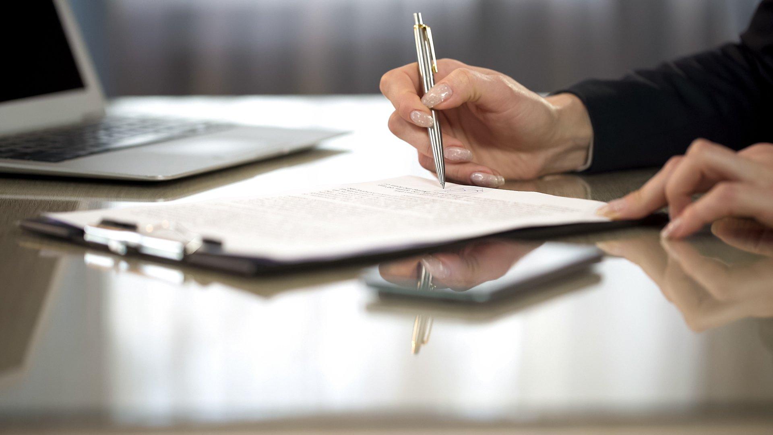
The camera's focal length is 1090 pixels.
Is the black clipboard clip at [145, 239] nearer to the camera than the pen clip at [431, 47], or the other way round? The black clipboard clip.
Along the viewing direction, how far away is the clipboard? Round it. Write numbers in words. Twenty-three inches.
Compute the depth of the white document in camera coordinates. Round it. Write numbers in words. Twenty-five inches.
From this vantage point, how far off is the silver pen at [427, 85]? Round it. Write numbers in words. Thirty-three inches.
